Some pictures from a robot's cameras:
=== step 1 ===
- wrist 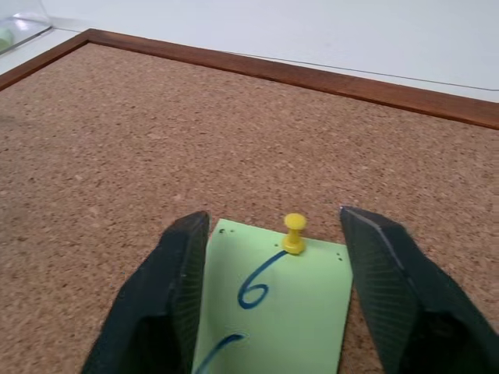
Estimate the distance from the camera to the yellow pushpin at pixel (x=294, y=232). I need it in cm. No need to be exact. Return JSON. {"answer_cm": 10}
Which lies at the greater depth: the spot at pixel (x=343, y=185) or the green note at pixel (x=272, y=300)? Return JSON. {"answer": "spot at pixel (x=343, y=185)"}
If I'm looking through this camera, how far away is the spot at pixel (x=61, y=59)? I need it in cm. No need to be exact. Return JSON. {"answer_cm": 23}
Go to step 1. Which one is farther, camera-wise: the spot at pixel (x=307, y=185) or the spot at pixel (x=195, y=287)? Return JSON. {"answer": "spot at pixel (x=307, y=185)"}
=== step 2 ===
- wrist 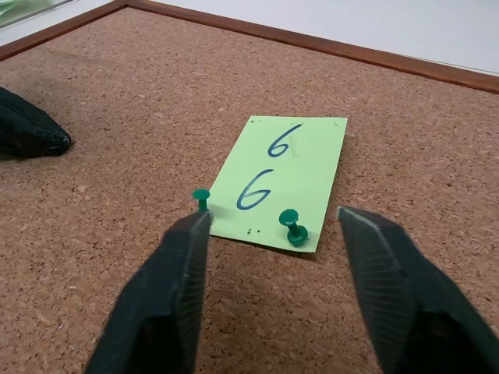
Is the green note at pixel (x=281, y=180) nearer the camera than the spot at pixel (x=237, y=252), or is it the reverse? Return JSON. {"answer": "spot at pixel (x=237, y=252)"}
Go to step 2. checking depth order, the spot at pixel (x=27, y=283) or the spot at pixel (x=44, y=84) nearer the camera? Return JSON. {"answer": "spot at pixel (x=27, y=283)"}
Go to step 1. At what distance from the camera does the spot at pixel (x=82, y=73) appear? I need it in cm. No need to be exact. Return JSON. {"answer_cm": 22}
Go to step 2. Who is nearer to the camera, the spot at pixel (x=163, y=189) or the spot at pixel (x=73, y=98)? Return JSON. {"answer": "spot at pixel (x=163, y=189)"}
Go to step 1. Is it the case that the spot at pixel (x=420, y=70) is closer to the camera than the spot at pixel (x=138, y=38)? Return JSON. {"answer": true}
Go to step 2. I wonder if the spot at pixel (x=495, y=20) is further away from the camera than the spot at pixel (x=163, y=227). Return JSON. {"answer": true}
